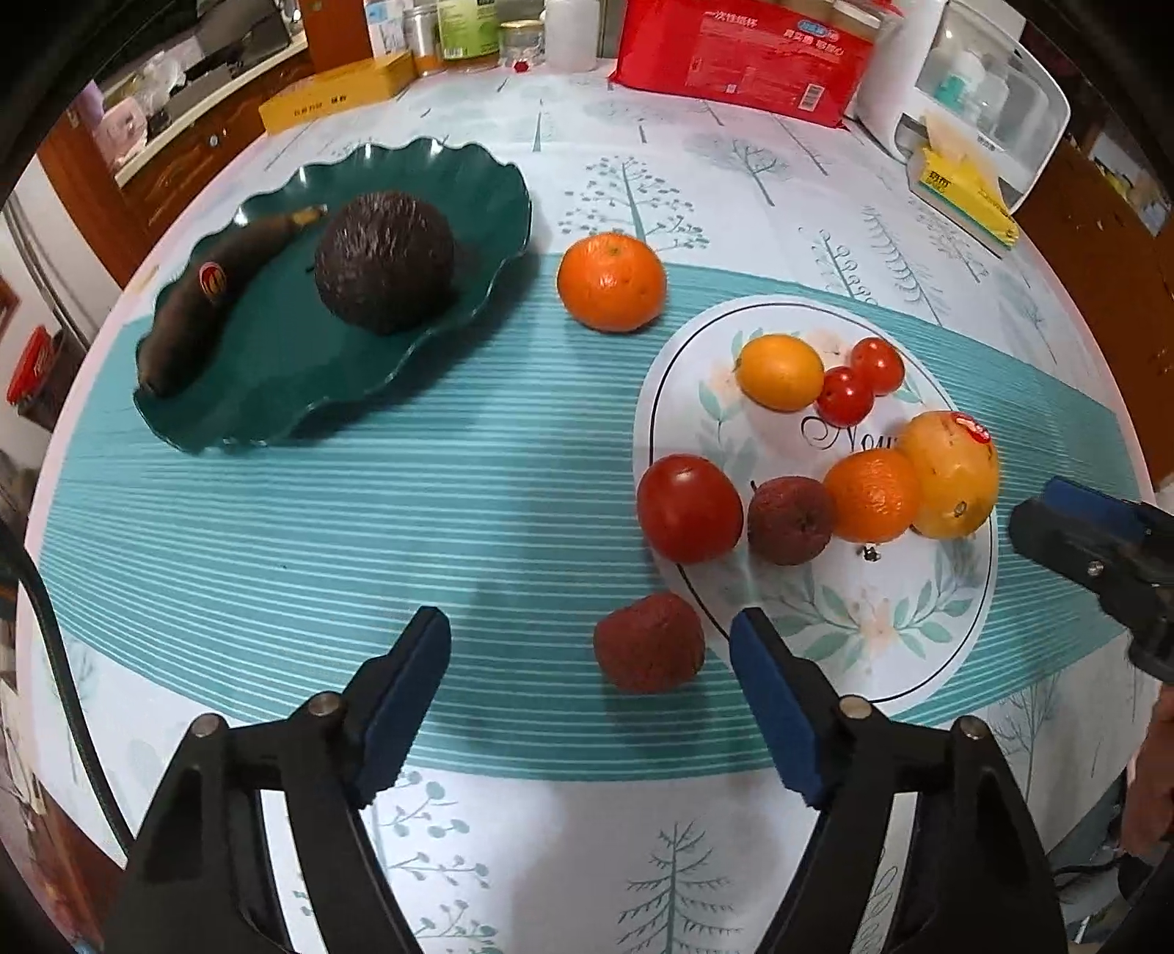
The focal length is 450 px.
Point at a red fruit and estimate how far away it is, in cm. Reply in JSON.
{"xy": [687, 505], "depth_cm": 13.2}
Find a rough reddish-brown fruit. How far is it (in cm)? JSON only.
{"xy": [650, 647], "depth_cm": 11.7}
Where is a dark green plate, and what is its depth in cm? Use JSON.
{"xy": [287, 359], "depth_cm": 17.2}
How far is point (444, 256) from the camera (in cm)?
15.3
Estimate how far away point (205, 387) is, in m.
0.161
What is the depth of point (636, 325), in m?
0.175
